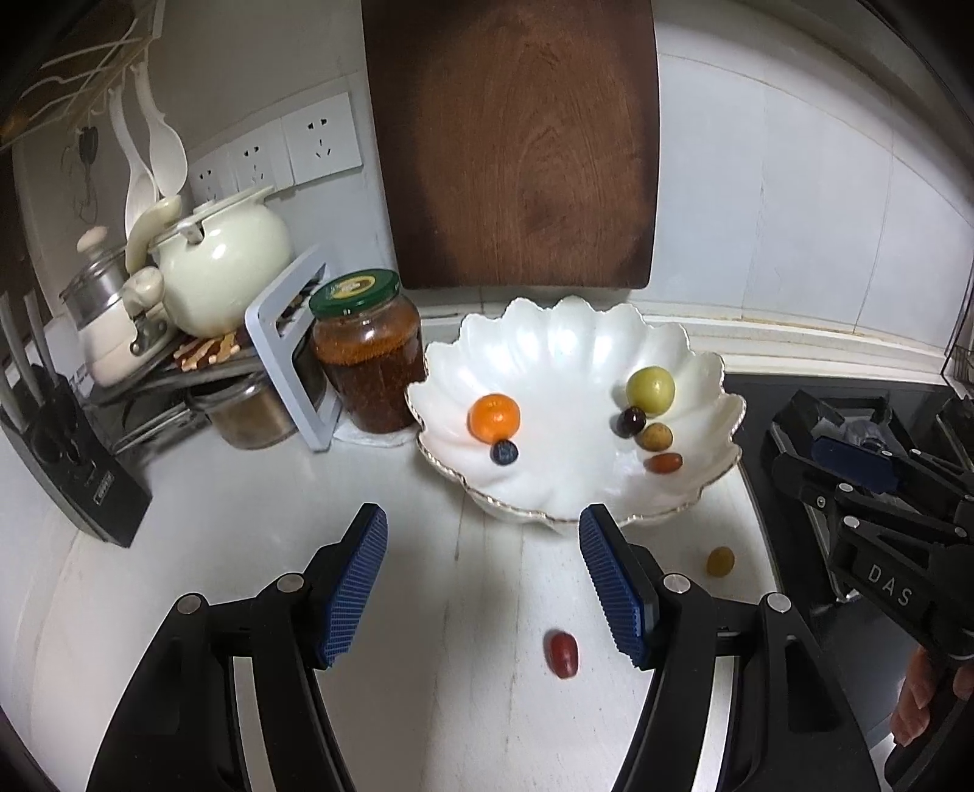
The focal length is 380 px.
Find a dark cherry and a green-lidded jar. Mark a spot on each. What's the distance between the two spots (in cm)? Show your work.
Dark cherry: at (630, 421), depth ≈ 30.9 cm
Green-lidded jar: at (366, 328), depth ≈ 29.1 cm
Offset across the image ≈ 23.7 cm
Depth offset = 30.9 - 29.1 = 1.8 cm
Distance = √(offset across the image² + depth offset²) = √(23.7² + 1.8²) = 23.8 cm
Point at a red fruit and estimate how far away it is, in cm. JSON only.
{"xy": [563, 650], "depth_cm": 19.3}
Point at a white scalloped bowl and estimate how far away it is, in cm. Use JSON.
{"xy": [563, 361], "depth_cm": 40.3}
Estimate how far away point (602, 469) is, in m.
0.302
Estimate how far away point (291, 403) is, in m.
0.294
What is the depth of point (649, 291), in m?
0.392
